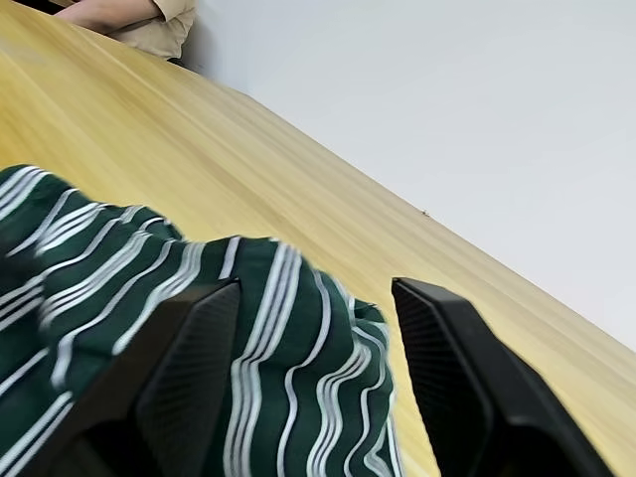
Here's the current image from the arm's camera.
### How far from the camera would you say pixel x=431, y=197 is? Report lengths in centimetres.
63.9 centimetres

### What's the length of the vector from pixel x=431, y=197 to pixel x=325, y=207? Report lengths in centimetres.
32.6 centimetres

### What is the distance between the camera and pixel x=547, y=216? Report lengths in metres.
0.546 metres

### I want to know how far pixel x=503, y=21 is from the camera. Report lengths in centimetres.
51.5 centimetres

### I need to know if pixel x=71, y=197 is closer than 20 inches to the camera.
Yes

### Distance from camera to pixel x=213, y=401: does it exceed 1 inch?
Yes

